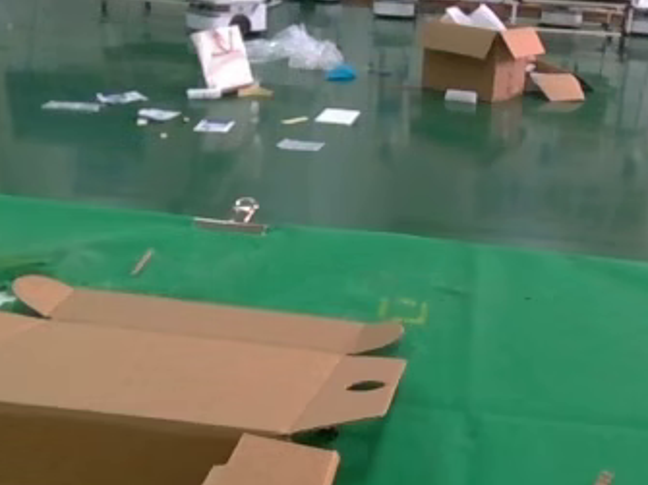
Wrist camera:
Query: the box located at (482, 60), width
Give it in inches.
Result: 13.5
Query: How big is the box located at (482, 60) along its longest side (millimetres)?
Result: 573
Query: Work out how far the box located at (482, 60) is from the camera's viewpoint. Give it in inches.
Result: 157.3
